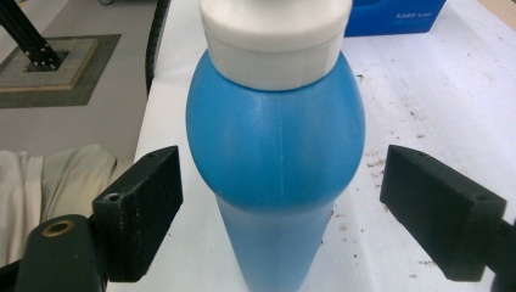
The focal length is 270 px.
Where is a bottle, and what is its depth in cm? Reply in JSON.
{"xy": [276, 124], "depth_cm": 5.7}
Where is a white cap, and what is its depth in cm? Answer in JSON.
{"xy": [274, 38], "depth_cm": 4.7}
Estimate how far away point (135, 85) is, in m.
1.226
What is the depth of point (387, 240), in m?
0.204
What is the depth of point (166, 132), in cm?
27.8
